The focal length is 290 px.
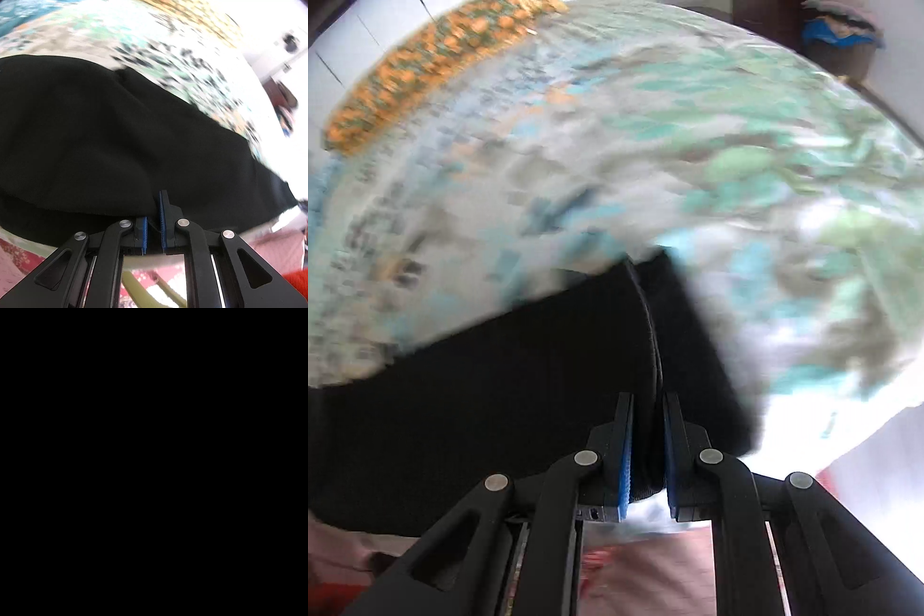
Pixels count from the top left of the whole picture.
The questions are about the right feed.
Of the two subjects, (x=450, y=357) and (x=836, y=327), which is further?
(x=450, y=357)

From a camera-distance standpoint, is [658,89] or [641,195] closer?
[641,195]

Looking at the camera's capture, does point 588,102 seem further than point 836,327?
Yes

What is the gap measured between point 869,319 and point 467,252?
32.9 cm

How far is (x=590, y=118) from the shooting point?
0.280 m

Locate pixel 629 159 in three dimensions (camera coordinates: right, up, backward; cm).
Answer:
(0.9, 13.2, -23.6)

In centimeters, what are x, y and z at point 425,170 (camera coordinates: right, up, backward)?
(-30.9, 22.3, -35.7)

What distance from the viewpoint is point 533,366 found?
0.179 metres

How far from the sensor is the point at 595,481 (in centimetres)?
6.8

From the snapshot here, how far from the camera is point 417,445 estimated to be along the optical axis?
0.166 metres

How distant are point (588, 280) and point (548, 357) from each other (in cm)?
5.7

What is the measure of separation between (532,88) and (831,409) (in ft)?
1.739

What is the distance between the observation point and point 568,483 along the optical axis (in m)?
0.063

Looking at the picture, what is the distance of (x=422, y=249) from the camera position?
0.926 ft

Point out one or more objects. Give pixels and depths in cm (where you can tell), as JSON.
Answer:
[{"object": "orange patterned pillow", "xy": [419, 71]}, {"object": "bright bedcover", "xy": [736, 189], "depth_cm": 19.6}]

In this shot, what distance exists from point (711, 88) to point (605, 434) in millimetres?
357

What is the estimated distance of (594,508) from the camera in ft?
0.200

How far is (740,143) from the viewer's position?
211mm
